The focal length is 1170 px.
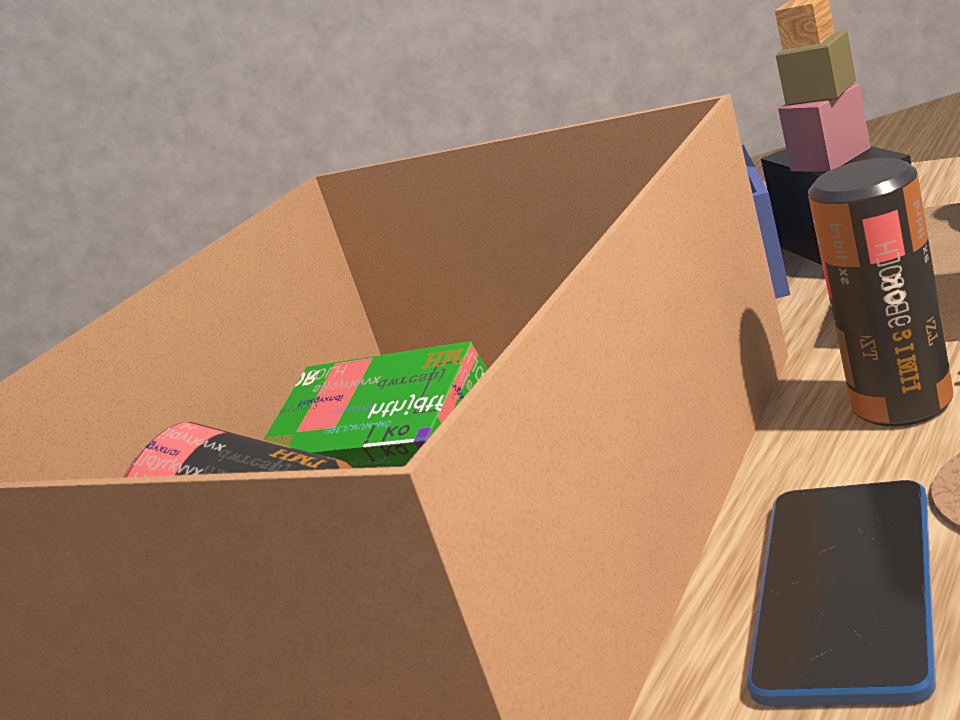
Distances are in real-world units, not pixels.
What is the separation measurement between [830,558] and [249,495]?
0.271 meters

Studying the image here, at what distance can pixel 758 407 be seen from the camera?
0.669m

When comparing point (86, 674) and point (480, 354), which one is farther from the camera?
point (480, 354)

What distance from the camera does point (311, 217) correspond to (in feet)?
2.644

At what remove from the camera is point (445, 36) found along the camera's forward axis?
332.6cm

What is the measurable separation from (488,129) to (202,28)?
0.854 metres

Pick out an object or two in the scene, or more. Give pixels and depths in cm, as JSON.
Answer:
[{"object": "block", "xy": [804, 22], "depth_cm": 77.8}]

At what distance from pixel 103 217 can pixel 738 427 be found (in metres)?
3.120

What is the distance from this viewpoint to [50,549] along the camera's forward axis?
0.455 metres

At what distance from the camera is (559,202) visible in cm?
74.3

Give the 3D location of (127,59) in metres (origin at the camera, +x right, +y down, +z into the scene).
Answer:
(-0.992, -0.846, 3.295)

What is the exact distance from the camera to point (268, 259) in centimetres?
76.3

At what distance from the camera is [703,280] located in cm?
60.4

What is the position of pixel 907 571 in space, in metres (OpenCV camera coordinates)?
(0.182, 0.090, 0.499)

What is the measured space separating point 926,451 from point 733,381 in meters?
0.104

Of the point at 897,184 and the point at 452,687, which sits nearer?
the point at 452,687

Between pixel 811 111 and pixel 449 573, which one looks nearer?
pixel 449 573

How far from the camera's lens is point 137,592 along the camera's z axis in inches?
17.50
